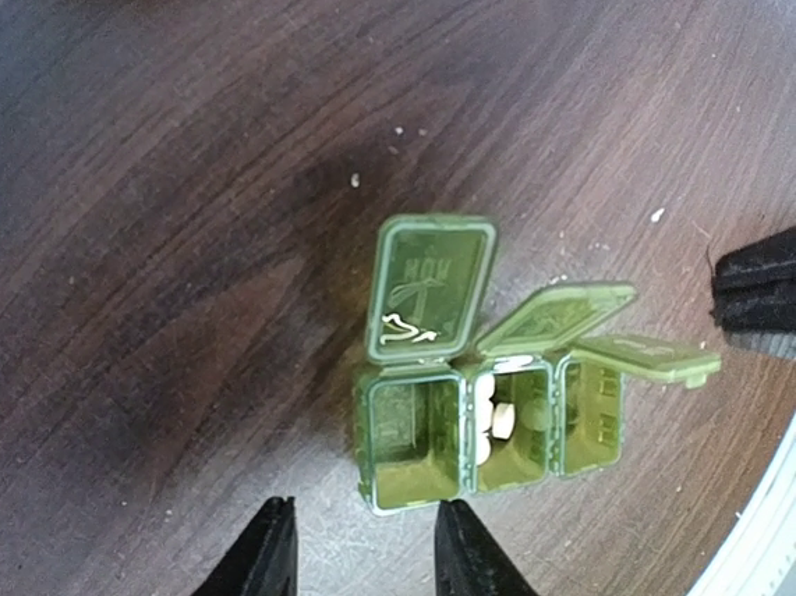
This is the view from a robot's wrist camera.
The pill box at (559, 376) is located 7 centimeters from the end effector's fingertips.
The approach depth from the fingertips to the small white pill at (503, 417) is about 5 centimeters.
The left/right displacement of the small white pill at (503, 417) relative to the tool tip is 4 centimeters to the right.
